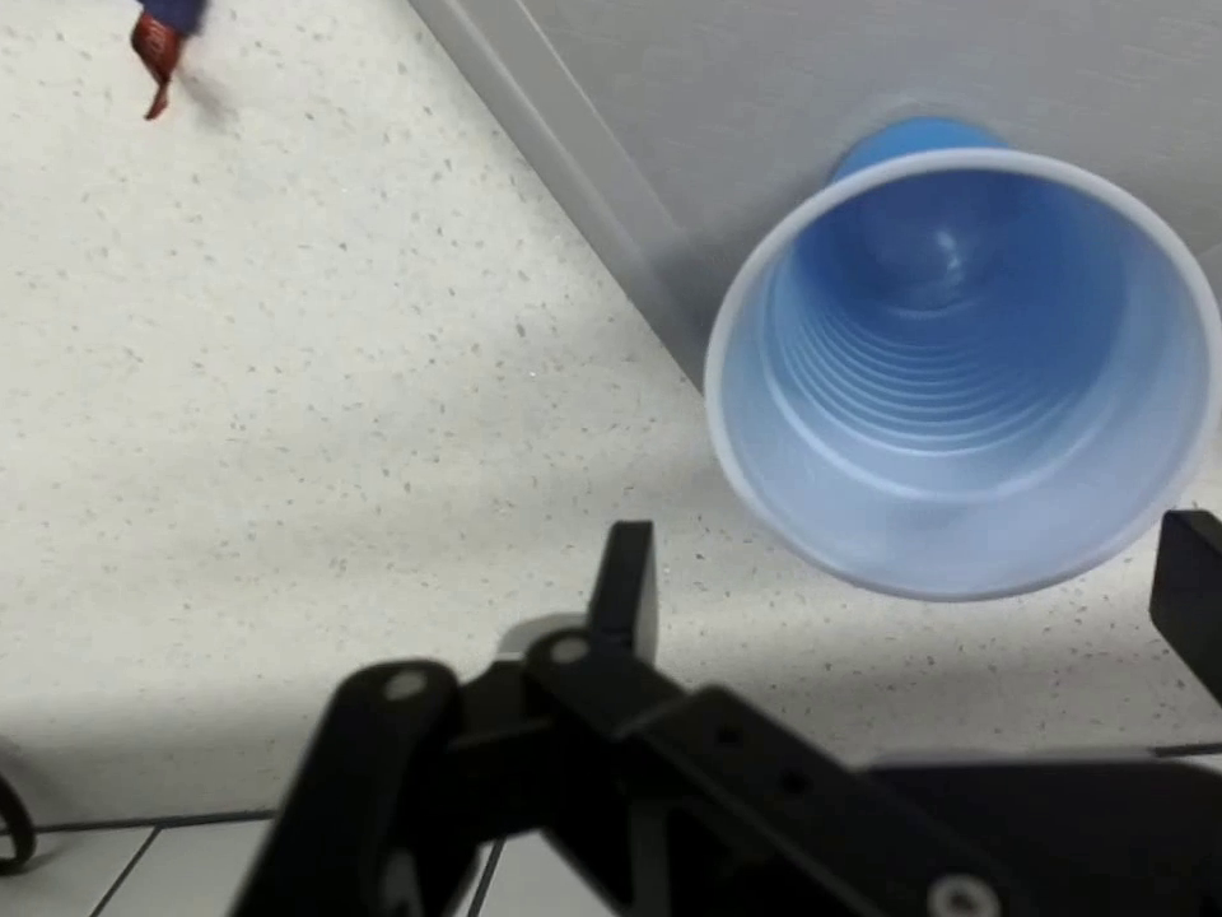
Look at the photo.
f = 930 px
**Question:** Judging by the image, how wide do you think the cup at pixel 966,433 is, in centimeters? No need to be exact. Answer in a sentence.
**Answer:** That'd be about 9 cm.

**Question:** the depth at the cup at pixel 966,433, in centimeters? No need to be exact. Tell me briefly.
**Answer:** 23 cm.

